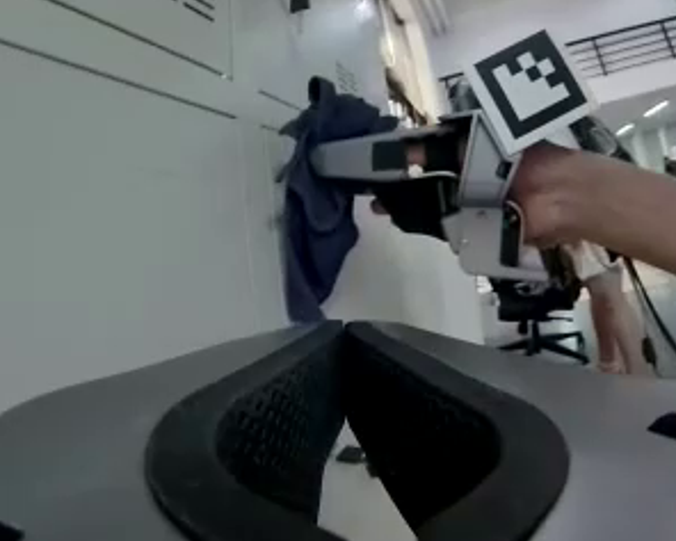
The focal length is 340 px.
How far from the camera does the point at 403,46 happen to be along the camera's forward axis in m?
4.432

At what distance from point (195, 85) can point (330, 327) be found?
0.594 ft

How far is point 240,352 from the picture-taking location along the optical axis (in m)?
0.096

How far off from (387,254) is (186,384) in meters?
0.439

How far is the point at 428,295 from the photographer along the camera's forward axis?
58.8 cm

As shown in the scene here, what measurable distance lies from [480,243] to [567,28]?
654.6 cm

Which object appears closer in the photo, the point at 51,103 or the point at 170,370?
the point at 170,370

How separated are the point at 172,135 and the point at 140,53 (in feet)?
0.172

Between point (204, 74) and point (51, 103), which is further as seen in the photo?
point (204, 74)

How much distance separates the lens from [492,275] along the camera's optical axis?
9.16 inches

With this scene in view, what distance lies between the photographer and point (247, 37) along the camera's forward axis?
238 mm

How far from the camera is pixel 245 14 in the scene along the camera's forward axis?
9.18 inches

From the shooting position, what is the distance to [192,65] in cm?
18.8

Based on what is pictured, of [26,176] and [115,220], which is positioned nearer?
[26,176]

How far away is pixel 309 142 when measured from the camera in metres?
0.247

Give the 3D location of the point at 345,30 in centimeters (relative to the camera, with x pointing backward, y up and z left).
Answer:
(-44.7, 36.8, -1.4)

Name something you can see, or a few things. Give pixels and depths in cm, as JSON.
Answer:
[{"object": "cloth", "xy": [323, 188], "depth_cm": 25.6}]

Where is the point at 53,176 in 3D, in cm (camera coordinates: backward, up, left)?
(-12.1, 3.2, 12.3)
